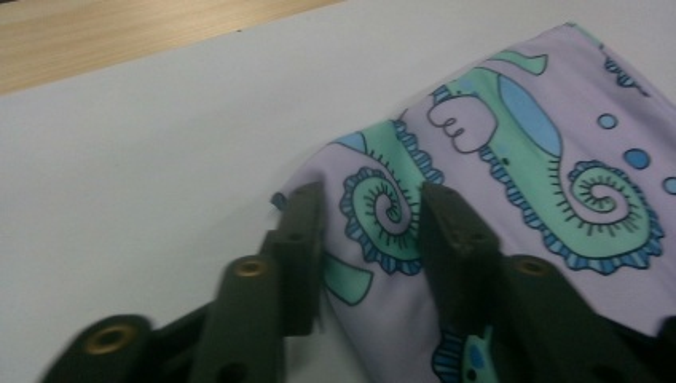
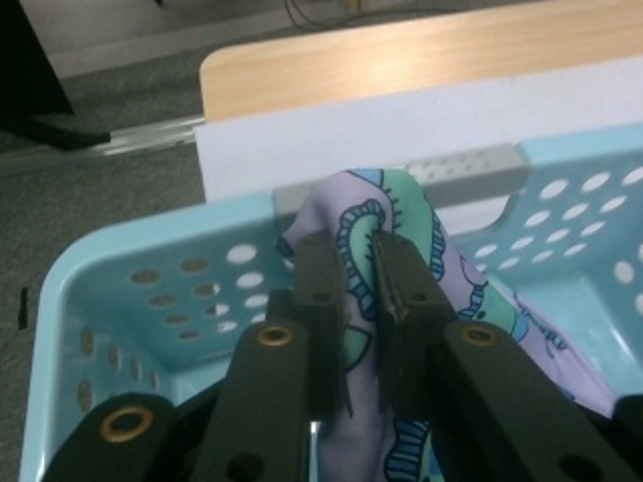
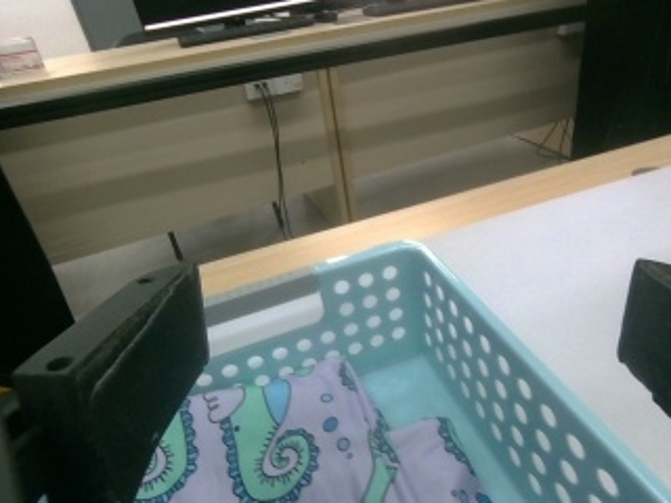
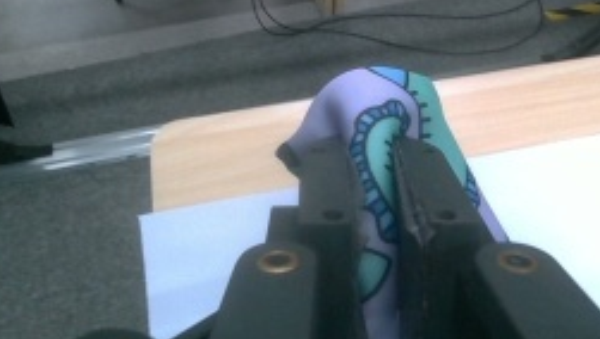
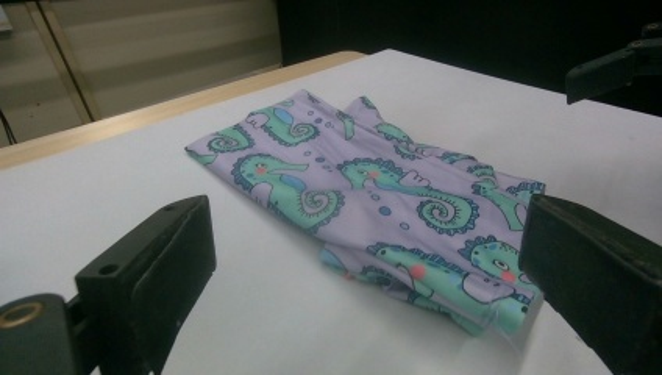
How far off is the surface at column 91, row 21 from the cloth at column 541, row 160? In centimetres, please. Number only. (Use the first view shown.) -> 22.8
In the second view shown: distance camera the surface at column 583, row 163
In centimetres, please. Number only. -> 14.0
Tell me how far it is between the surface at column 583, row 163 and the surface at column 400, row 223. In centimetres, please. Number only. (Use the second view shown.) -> 7.2
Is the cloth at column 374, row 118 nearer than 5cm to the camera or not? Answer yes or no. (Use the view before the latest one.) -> no
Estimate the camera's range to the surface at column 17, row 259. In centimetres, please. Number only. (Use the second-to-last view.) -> 104.5
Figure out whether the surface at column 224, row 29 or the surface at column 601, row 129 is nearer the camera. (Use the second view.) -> surface at column 601, row 129
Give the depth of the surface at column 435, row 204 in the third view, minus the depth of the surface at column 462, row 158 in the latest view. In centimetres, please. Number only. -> 22.5
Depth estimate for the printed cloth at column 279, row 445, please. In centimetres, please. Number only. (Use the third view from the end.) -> 23.1
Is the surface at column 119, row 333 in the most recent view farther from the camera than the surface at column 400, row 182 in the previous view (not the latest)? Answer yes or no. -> no
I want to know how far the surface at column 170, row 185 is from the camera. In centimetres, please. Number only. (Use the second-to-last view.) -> 37.0
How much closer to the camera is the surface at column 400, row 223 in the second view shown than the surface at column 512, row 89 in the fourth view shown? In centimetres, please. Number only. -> 32.2
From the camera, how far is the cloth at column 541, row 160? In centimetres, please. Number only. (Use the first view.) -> 11.9
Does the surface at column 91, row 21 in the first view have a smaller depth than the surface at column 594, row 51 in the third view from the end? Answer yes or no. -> yes
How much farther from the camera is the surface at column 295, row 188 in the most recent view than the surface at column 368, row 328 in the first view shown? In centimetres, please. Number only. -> 17.2
